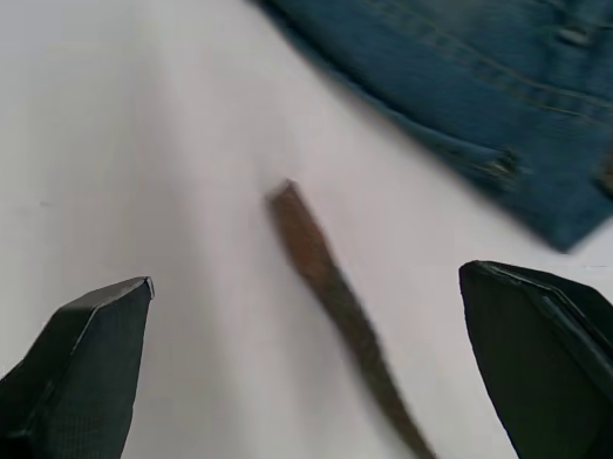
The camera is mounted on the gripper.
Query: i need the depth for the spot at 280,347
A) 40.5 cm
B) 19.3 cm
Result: B
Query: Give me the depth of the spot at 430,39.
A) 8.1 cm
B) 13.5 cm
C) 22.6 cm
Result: C
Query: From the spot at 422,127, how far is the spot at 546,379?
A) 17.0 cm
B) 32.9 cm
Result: A
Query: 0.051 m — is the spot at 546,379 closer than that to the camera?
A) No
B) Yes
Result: A
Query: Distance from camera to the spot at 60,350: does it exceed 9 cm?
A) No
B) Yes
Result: A
